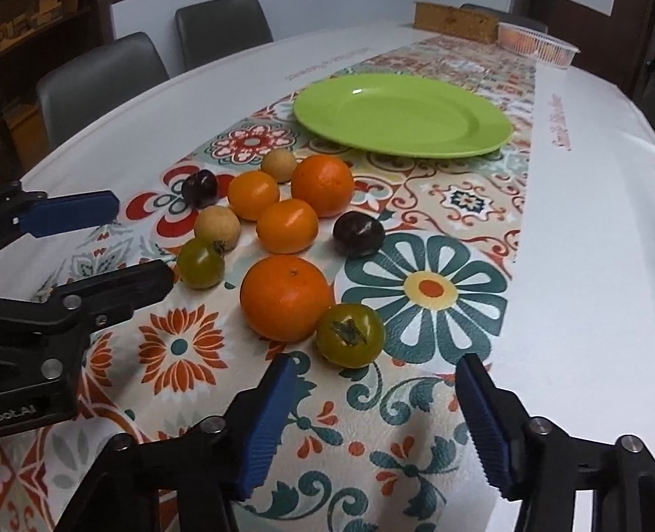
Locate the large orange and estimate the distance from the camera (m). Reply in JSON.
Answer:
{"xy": [287, 298], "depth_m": 0.138}

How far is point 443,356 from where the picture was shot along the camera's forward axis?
0.148 metres

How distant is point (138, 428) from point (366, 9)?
2.242m

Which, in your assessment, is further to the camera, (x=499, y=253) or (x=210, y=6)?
(x=210, y=6)

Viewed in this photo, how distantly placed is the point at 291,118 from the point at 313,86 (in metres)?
0.051

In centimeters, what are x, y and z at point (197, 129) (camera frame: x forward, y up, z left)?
(32.9, 14.7, 14.7)

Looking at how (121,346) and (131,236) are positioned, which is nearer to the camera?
(121,346)

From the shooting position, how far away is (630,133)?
1.221ft

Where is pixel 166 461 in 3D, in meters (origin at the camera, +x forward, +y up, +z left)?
(0.067, -0.048, 0.042)

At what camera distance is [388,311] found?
0.166 metres

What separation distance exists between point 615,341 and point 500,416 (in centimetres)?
13.9

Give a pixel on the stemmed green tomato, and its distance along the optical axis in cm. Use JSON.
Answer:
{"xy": [351, 333], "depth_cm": 13.3}

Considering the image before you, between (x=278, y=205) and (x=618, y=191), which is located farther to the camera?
(x=618, y=191)

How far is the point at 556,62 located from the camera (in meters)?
0.660

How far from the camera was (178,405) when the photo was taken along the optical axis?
0.136 m

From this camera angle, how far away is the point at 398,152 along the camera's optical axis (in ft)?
0.767

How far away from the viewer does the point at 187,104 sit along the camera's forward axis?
394 mm

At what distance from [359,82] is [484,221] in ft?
0.829

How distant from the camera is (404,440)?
0.123m
